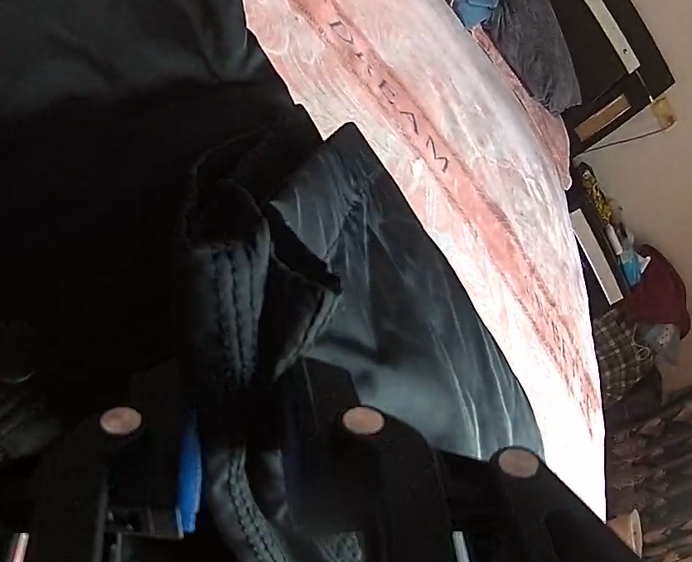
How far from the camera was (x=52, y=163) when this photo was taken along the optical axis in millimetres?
134

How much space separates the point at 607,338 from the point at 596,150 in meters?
0.788

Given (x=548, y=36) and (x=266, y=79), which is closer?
(x=266, y=79)

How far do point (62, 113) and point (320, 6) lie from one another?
1.363ft

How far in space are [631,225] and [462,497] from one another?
232.3 cm

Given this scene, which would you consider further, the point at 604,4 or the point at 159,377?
the point at 604,4

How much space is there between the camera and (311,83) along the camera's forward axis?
1.244 ft

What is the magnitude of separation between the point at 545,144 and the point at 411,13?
2.516 ft

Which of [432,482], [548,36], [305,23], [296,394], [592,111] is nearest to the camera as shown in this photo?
[432,482]

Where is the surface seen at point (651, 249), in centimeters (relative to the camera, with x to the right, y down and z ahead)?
(140.3, -8.1, 201.0)

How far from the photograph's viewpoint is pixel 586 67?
166.7 cm

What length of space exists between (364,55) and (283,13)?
135mm

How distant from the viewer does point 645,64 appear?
1625 mm

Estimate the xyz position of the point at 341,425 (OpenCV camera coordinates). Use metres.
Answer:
(0.000, 0.024, 0.083)

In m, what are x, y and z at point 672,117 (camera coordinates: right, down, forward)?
(1.400, -0.585, 1.723)

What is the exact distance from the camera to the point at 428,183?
0.470 meters

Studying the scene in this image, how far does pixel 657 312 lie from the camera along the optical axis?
1.853m

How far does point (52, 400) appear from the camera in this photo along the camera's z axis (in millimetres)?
110

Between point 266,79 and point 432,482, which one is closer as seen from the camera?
point 432,482

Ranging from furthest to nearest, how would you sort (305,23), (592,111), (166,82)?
(592,111)
(305,23)
(166,82)

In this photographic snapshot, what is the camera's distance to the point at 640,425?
2.294 m

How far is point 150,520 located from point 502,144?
0.899 metres

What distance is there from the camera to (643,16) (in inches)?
60.83
